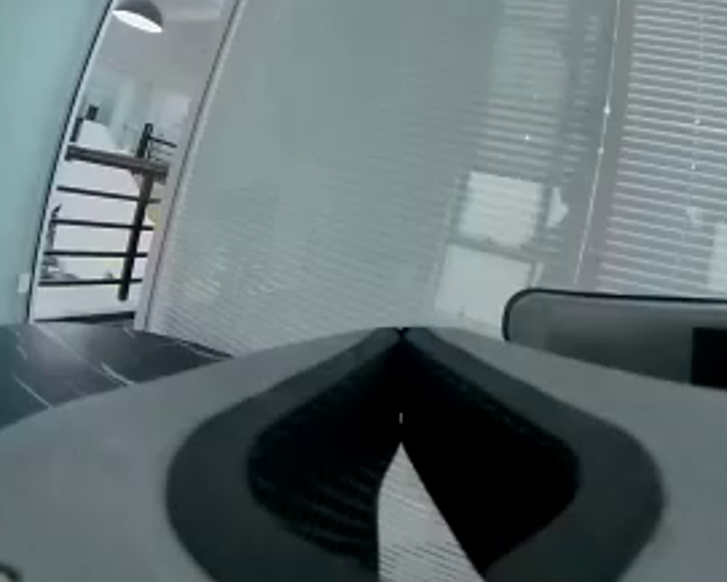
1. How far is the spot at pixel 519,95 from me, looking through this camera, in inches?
About 28.4 inches.
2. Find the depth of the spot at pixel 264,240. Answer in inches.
About 40.6 inches.
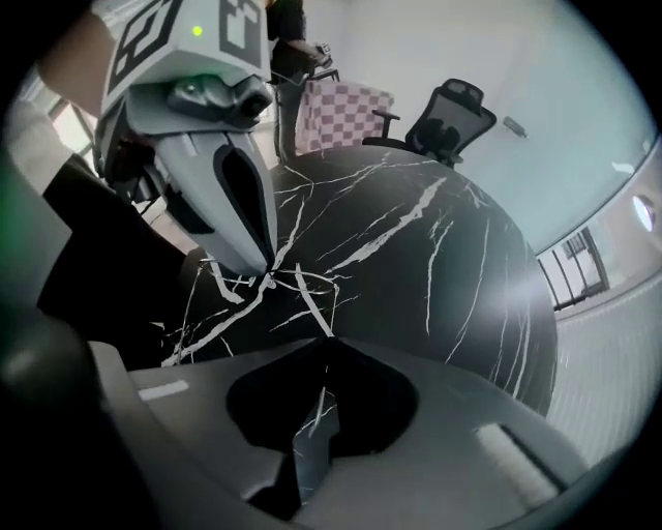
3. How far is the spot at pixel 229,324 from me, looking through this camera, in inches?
About 5.1 inches.
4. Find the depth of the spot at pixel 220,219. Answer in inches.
About 2.9 inches.
